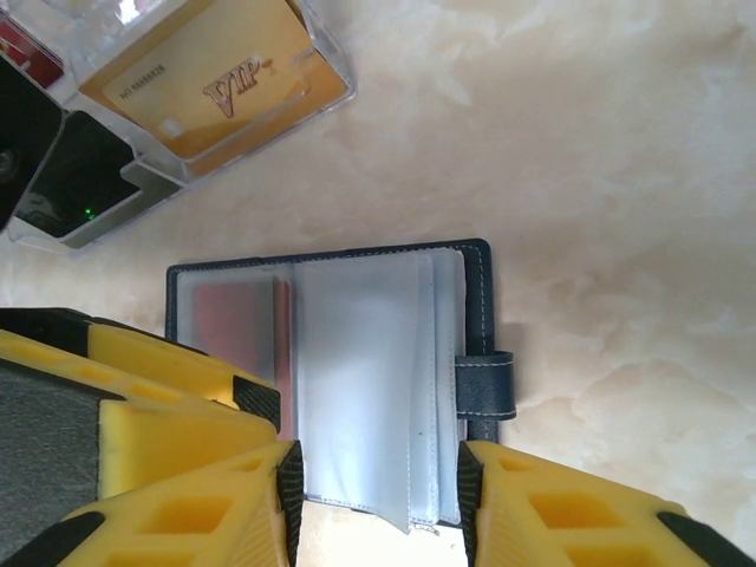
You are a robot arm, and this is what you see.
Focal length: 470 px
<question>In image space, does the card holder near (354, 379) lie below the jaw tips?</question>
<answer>no</answer>
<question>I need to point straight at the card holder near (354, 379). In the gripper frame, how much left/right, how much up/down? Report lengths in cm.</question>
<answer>0.9 to the left, 3.6 down</answer>
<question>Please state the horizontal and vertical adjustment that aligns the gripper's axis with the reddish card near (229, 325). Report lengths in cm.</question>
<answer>6.5 to the left, 3.1 down</answer>
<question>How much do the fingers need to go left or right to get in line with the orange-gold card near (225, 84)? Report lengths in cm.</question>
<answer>6.4 to the left</answer>
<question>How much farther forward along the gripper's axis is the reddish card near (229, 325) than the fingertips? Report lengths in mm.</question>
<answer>108</answer>
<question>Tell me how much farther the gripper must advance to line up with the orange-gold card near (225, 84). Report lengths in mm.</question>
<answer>141</answer>
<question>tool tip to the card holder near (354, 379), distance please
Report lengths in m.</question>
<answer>0.084</answer>
